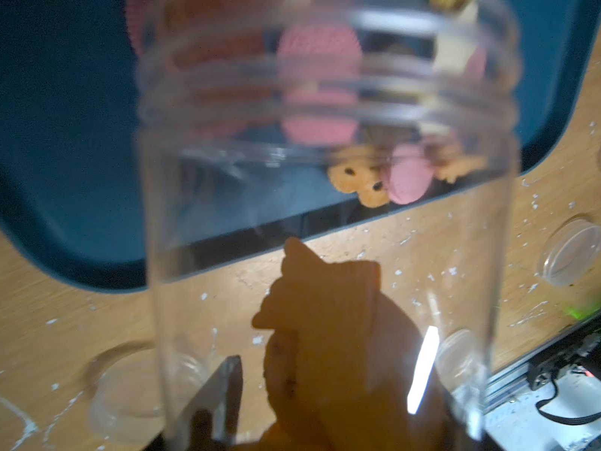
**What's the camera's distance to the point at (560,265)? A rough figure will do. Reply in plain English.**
In camera coordinates, the point at (560,265) has a depth of 253 mm.

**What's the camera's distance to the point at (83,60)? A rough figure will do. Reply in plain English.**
In camera coordinates, the point at (83,60) has a depth of 102 mm.

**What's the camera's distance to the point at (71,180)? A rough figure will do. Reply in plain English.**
In camera coordinates, the point at (71,180) has a depth of 117 mm.

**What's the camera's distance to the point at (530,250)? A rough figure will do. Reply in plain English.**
In camera coordinates, the point at (530,250) has a depth of 230 mm.

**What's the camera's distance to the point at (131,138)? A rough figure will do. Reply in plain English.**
In camera coordinates, the point at (131,138) has a depth of 116 mm.

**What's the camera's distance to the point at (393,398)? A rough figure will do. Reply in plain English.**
In camera coordinates, the point at (393,398) has a depth of 54 mm.

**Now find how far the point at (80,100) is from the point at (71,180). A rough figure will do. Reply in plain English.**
Measured point to point, the point at (71,180) and the point at (80,100) are 32 mm apart.

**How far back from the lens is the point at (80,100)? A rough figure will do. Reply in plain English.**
The camera sees the point at (80,100) at a depth of 107 mm.

